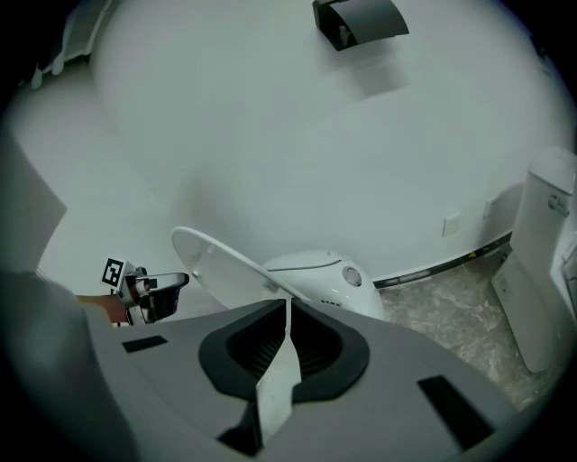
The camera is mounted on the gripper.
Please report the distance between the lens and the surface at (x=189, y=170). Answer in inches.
17.7 inches
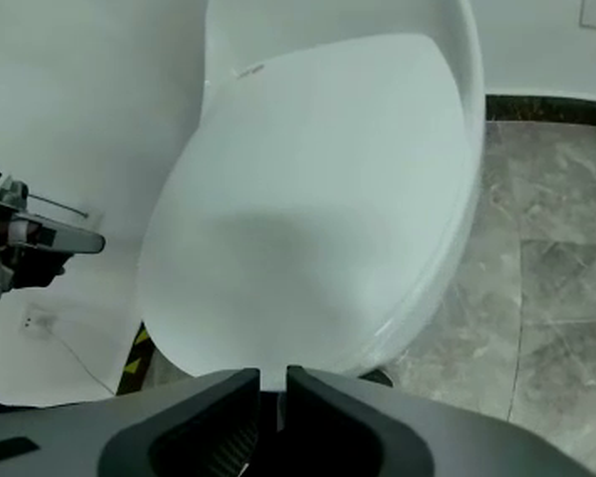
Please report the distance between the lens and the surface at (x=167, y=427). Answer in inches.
2.1 inches
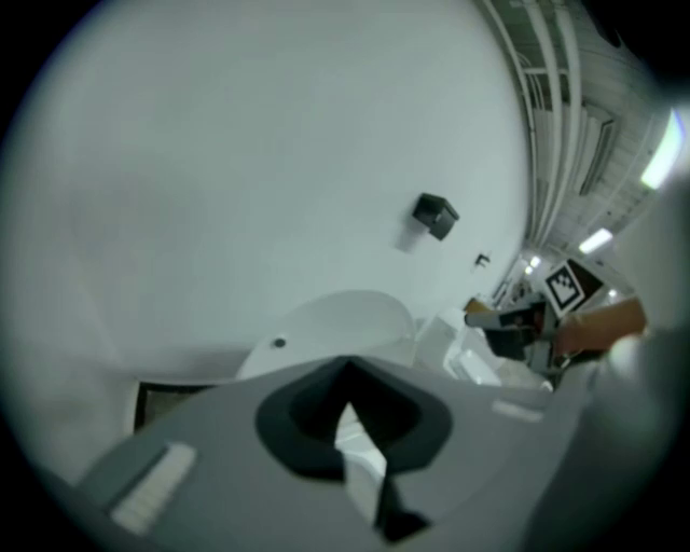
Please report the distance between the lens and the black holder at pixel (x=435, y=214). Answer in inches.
19.8 inches
